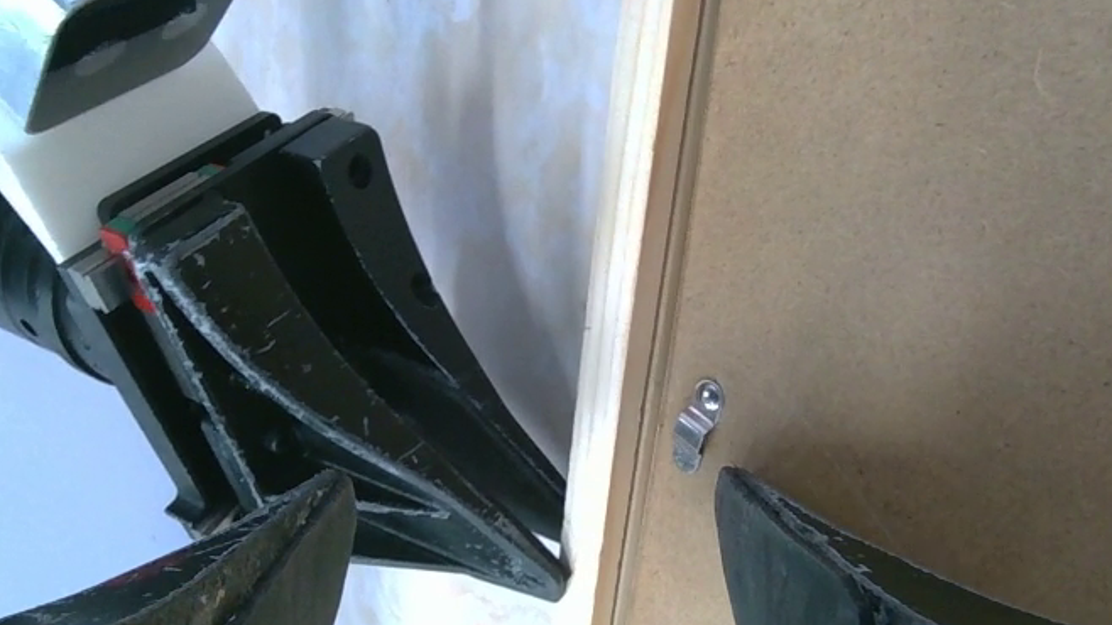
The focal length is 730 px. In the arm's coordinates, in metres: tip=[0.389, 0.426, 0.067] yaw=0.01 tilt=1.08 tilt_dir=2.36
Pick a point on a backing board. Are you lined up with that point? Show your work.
Backing board: at (987, 276)
Going straight down, the gripper lands at: (651, 453)
Error right in the picture ≈ 0.065 m
Error up in the picture ≈ 0.043 m
Picture right, in the arm's axes = (cos(yaw), sin(yaw)) = (cos(0.01), sin(0.01)) = (1.000, 0.010)
Picture up, in the arm's axes = (-sin(yaw), cos(yaw)) = (-0.010, 1.000)
Move = error right * picture right + error up * picture up = 0.065 * (1.000, 0.010) + 0.043 * (-0.010, 1.000) = (0.065, 0.044) m
New position = tip + move = (0.389, 0.426) + (0.065, 0.044) = (0.454, 0.470) m
Length of the move = sqrt(0.065^2 + 0.044^2) = 0.078 m
Lined up (within 0.02 m)? 0.078 >= 0.02, so no
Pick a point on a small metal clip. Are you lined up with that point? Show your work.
Small metal clip: at (697, 426)
Going straight down, the gripper lands at: (651, 453)
Error right in the picture ≈ 0.012 m
Error up in the picture ≈ 0.009 m
Picture right, in the arm's axes = (cos(yaw), sin(yaw)) = (cos(0.01), sin(0.01)) = (1.000, 0.010)
Picture up, in the arm's axes = (-sin(yaw), cos(yaw)) = (-0.010, 1.000)
Move = error right * picture right + error up * picture up = 0.012 * (1.000, 0.010) + 0.009 * (-0.010, 1.000) = (0.012, 0.009) m
New position = tip + move = (0.389, 0.426) + (0.012, 0.009) = (0.401, 0.435) m
Length of the move = sqrt(0.012^2 + 0.009^2) = 0.015 m
Lined up (within 0.02 m)? 0.015 < 0.02, so yes
